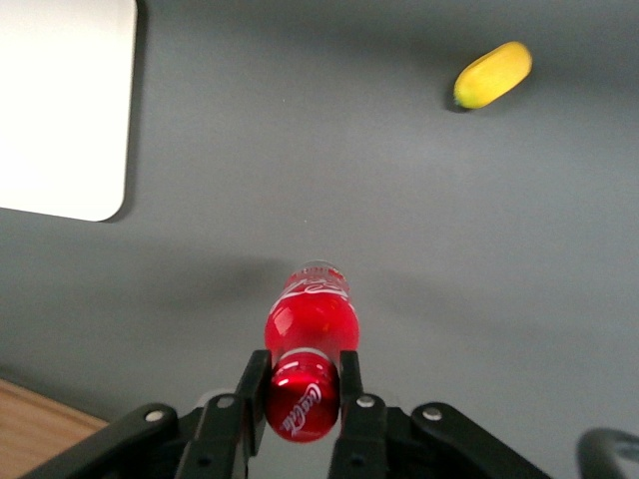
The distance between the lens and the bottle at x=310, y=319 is 7.1 inches.
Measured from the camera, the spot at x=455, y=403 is 20.3 inches away.
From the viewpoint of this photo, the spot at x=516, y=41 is 17.1 inches away.
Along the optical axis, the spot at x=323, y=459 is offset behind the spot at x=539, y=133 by 2.8 inches.
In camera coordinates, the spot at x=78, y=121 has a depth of 16.9 inches.
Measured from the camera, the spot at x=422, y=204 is 18.3 inches away.
